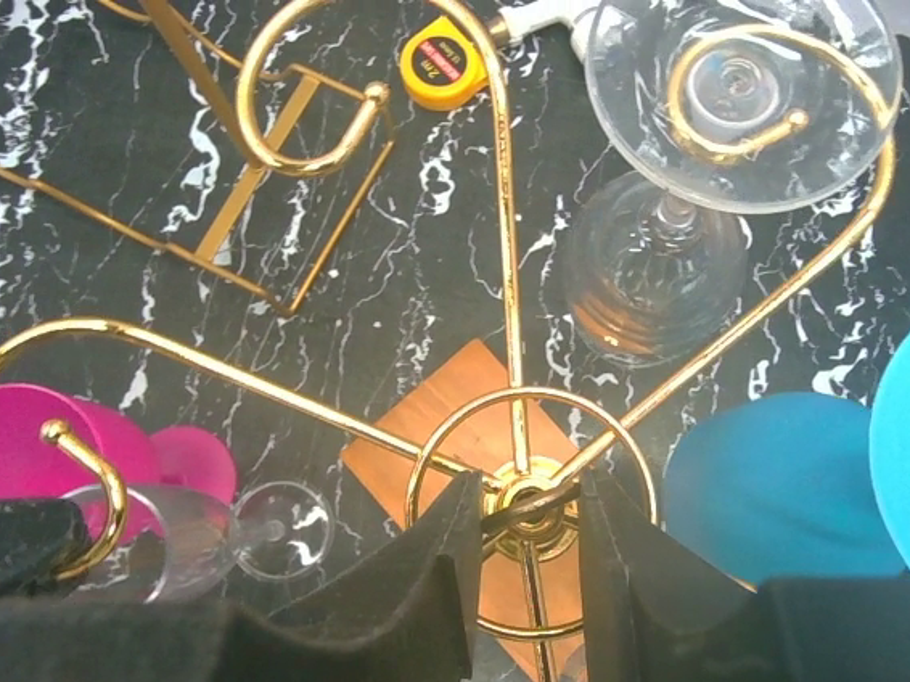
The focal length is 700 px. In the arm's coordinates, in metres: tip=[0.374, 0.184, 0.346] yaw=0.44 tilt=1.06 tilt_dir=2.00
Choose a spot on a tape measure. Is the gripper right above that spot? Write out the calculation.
Tape measure: at (441, 63)
Going straight down, the gripper lands at: (525, 510)
Offset right in the picture ≈ -0.059 m
Offset up in the picture ≈ 0.316 m
Picture right, in the arm's axes = (cos(yaw), sin(yaw)) = (cos(0.44), sin(0.44)) = (0.905, 0.426)
Picture up, in the arm's axes = (-sin(yaw), cos(yaw)) = (-0.426, 0.905)
Move = offset right · picture right + offset up · picture up = -0.059 · (0.905, 0.426) + 0.316 · (-0.426, 0.905) = (-0.188, 0.261) m
New position = tip + move = (0.374, 0.184) + (-0.188, 0.261) = (0.186, 0.445) m
Distance to move = √((-0.188)² + 0.261²) = 0.322 m
Lined up (within 0.02 m)? 0.322 ≥ 0.02, so no
